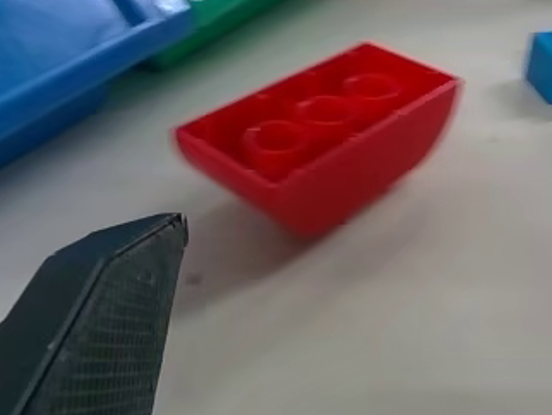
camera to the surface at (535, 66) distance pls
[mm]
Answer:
207mm
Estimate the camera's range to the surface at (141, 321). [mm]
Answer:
86mm
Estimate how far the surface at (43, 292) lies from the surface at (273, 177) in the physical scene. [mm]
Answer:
74mm
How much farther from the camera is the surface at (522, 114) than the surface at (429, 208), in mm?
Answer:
34mm
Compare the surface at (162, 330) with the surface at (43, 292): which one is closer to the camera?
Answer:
the surface at (43, 292)
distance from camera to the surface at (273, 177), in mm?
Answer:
144mm
